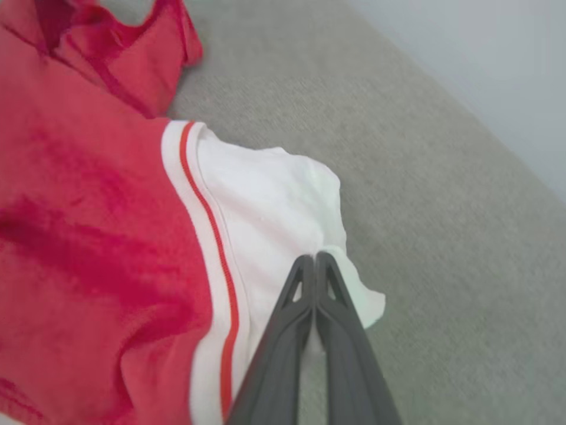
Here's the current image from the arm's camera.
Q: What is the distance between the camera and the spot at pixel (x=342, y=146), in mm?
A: About 233 mm from the camera.
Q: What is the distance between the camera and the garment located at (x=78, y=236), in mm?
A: About 179 mm from the camera.
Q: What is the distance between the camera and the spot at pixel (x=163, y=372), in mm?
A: About 150 mm from the camera.
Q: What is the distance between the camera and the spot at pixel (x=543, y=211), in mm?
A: About 224 mm from the camera.
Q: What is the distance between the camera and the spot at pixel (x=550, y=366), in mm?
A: About 181 mm from the camera.
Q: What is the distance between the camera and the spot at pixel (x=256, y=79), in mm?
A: About 253 mm from the camera.
